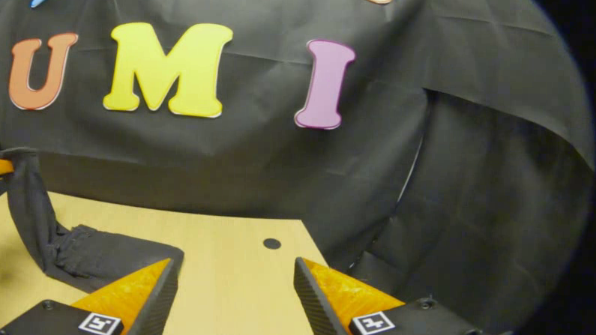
Input: Give me the range from the camera to the light wooden worktop seen at (234,294).
A: 17.7 inches
B: 25.9 inches
Output: A
Input: Give me the range from the camera to point (278,145).
A: 18.1 inches
B: 11.4 inches
C: 28.7 inches
Output: C
Input: Give me the range from the camera to point (152,139).
A: 22.9 inches
B: 34.7 inches
C: 52.7 inches
D: 15.1 inches
Output: A
Input: Give me the range from the camera to point (309,51).
A: 36.0 inches
B: 50.7 inches
C: 25.6 inches
Output: C
Input: Give me the range from the camera to point (363,6).
A: 25.7 inches
B: 14.4 inches
Output: A
